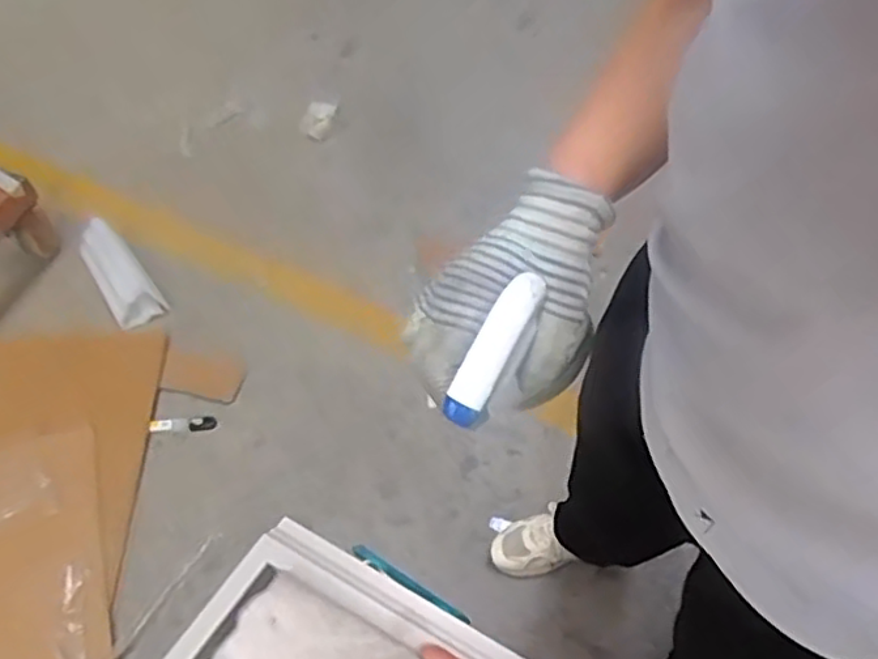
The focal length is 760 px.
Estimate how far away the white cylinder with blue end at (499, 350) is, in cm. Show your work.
Endpoints: (539, 275), (453, 423)
Physical size ≈ 8.9 cm
Size in pixels = √((539 − 453)² + (423 − 275)²) = 171 px
Depth = focal length × physical size ÷ size in pixels = 760 × 8.9 ÷ 171 = 39.6 cm
